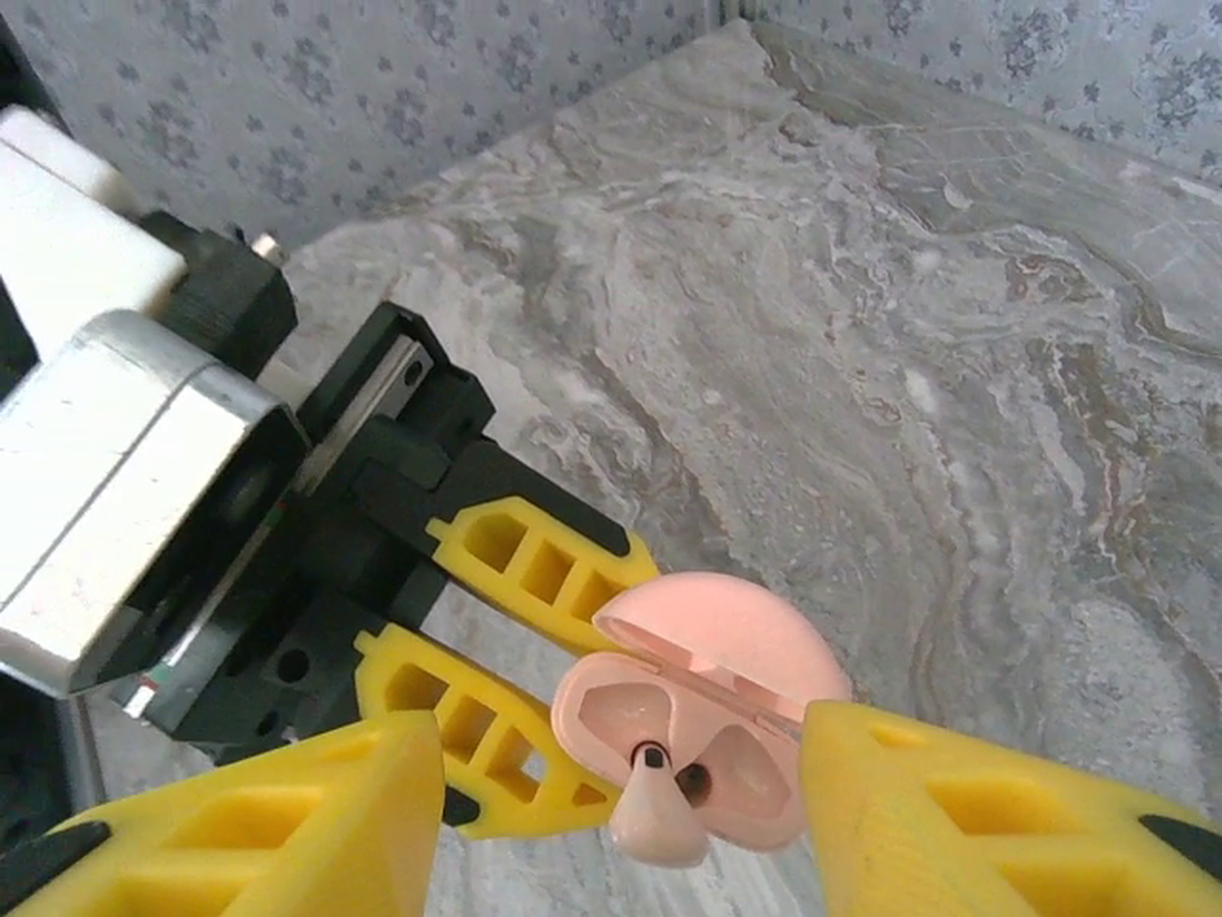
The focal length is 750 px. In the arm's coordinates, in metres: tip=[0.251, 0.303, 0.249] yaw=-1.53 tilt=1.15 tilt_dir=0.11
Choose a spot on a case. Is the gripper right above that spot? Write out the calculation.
Case: at (736, 660)
Where the gripper would land: (653, 810)
Error right in the picture ≈ 0.016 m
Error up in the picture ≈ 0.020 m
Picture right, in the arm's axes = (cos(yaw), sin(yaw)) = (cos(-1.53), sin(-1.53)) = (0.041, -0.999)
Picture up, in the arm's axes = (-sin(yaw), cos(yaw)) = (0.999, 0.041)
Move = error right * picture right + error up * picture up = 0.016 * (0.041, -0.999) + 0.020 * (0.999, 0.041) = (0.021, -0.015) m
Target = tip + move = (0.251, 0.303) + (0.021, -0.015) = (0.272, 0.288) m
Length of the move = sqrt(0.021^2 + (-0.015)^2) = 0.026 m
Lined up (within 0.02 m)? 0.026 >= 0.02, so no
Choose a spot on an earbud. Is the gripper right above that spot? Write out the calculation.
Earbud: at (659, 820)
Where the gripper would land: (653, 810)
Error right in the picture ≈ 0.001 m
Error up in the picture ≈ -0.001 m
Picture right, in the arm's axes = (cos(yaw), sin(yaw)) = (cos(-1.53), sin(-1.53)) = (0.041, -0.999)
Picture up, in the arm's axes = (-sin(yaw), cos(yaw)) = (0.999, 0.041)
Move = error right * picture right + error up * picture up = 0.001 * (0.041, -0.999) + (-0.001) * (0.999, 0.041) = (-0.001, -0.001) m
Target = tip + move = (0.251, 0.303) + (-0.001, -0.001) = (0.250, 0.302) m
Length of the move = sqrt((-0.001)^2 + (-0.001)^2) = 0.001 m
Lined up (within 0.02 m)? 0.001 < 0.02, so yes
